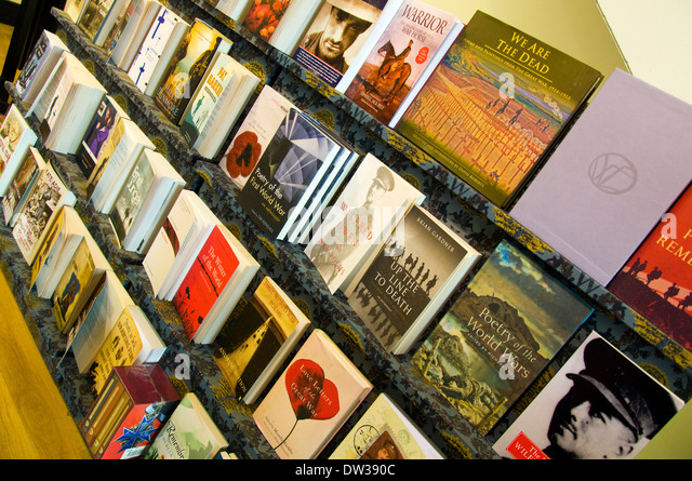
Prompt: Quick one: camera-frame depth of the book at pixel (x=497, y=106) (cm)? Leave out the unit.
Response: 90.2

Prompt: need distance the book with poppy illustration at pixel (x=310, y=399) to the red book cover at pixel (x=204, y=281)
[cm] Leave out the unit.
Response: 30.9

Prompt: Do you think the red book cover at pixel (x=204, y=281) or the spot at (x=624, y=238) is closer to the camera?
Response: spot at (x=624, y=238)

